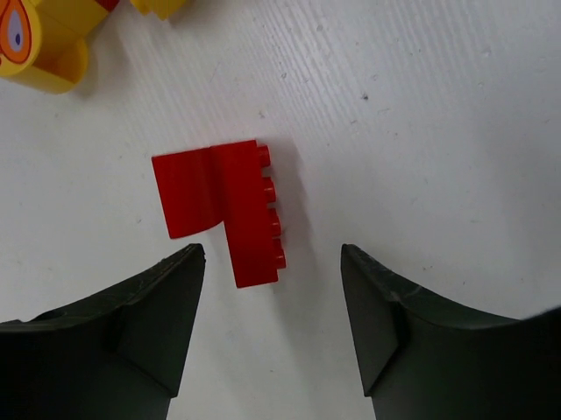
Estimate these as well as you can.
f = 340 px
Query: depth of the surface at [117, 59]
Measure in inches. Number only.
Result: 7.1
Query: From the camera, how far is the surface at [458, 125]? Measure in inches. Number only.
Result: 5.4
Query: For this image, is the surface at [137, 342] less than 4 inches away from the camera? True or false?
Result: True.
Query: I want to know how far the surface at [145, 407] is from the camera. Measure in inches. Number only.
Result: 3.6
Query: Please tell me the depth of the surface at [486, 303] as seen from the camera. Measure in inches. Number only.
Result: 6.0
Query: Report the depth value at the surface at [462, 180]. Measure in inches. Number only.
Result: 5.6
